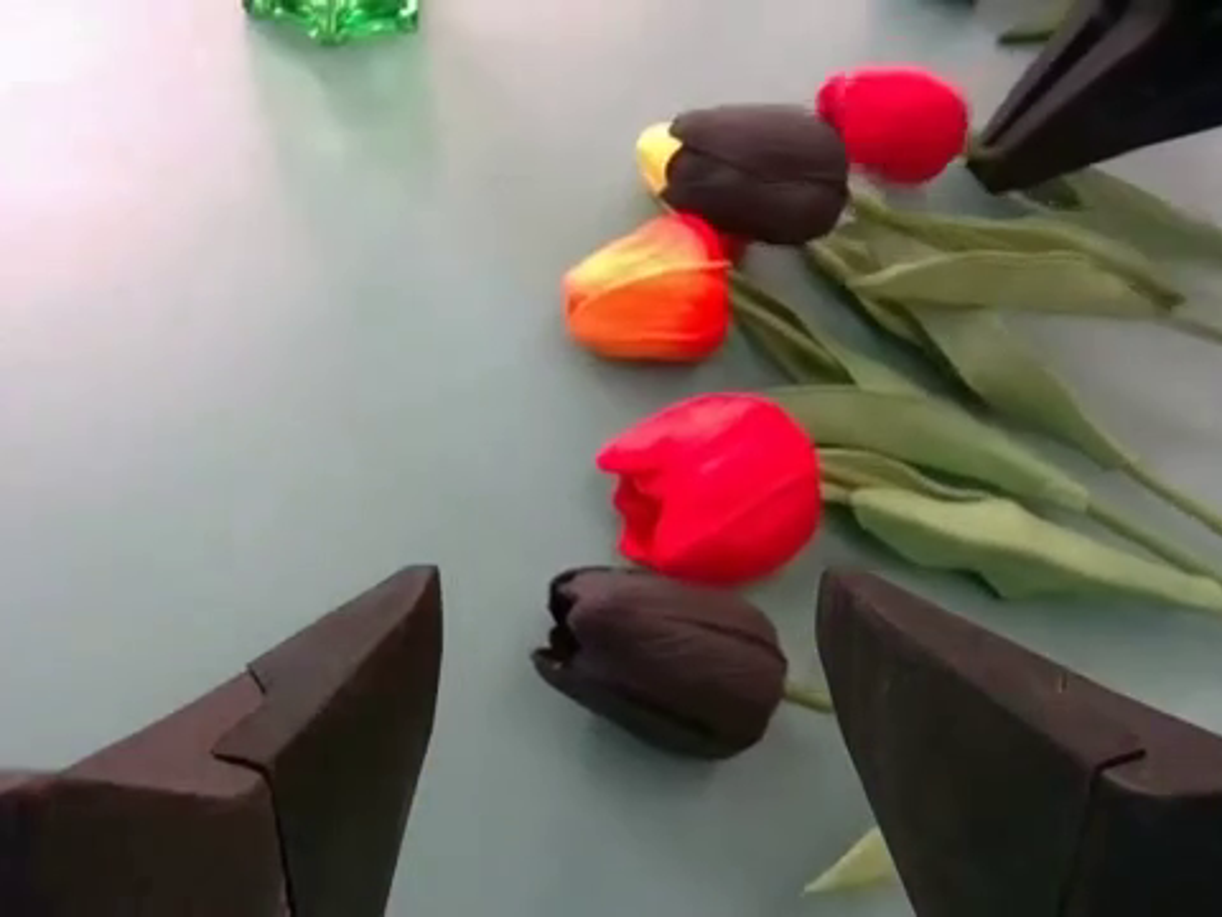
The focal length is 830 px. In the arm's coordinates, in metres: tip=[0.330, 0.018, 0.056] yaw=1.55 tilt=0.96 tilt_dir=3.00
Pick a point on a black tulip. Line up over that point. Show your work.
Black tulip: at (665, 658)
Spot straight below the gripper: (564, 747)
Gap right in the picture: about 0.014 m
Gap up in the picture: about 0.008 m
Picture right, in the arm's axes = (cos(yaw), sin(yaw)) = (cos(1.55), sin(1.55)) = (0.021, 1.000)
Picture up, in the arm's axes = (-sin(yaw), cos(yaw)) = (-1.000, 0.021)
Move = gap right * picture right + gap up * picture up = 0.014 * (0.021, 1.000) + 0.008 * (-1.000, 0.021) = (-0.008, 0.014) m
New position = tip + move = (0.330, 0.018) + (-0.008, 0.014) = (0.322, 0.032) m
Distance to move = sqrt((-0.008)^2 + 0.014^2) = 0.016 m
Lined up before the move (within 0.02 m)? 0.016 < 0.02, so yes
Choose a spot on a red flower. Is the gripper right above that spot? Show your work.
Red flower: at (716, 500)
Spot straight below the gripper: (564, 747)
Gap right in the picture: about 0.030 m
Gap up in the picture: about 0.048 m
Picture right, in the arm's axes = (cos(yaw), sin(yaw)) = (cos(1.55), sin(1.55)) = (0.021, 1.000)
Picture up, in the arm's axes = (-sin(yaw), cos(yaw)) = (-1.000, 0.021)
Move = gap right * picture right + gap up * picture up = 0.030 * (0.021, 1.000) + 0.048 * (-1.000, 0.021) = (-0.047, 0.031) m
New position = tip + move = (0.330, 0.018) + (-0.047, 0.031) = (0.283, 0.049) m
Distance to move = sqrt((-0.047)^2 + 0.031^2) = 0.056 m
Lined up (within 0.02 m)? 0.056 >= 0.02, so no
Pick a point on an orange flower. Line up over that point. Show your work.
Orange flower: at (647, 289)
Spot straight below the gripper: (564, 747)
Gap right in the picture: about 0.016 m
Gap up in the picture: about 0.102 m
Picture right, in the arm's axes = (cos(yaw), sin(yaw)) = (cos(1.55), sin(1.55)) = (0.021, 1.000)
Picture up, in the arm's axes = (-sin(yaw), cos(yaw)) = (-1.000, 0.021)
Move = gap right * picture right + gap up * picture up = 0.016 * (0.021, 1.000) + 0.102 * (-1.000, 0.021) = (-0.102, 0.018) m
New position = tip + move = (0.330, 0.018) + (-0.102, 0.018) = (0.228, 0.036) m
Distance to move = sqrt((-0.102)^2 + 0.018^2) = 0.104 m
Lined up before the move (within 0.02 m)? 0.104 >= 0.02, so no
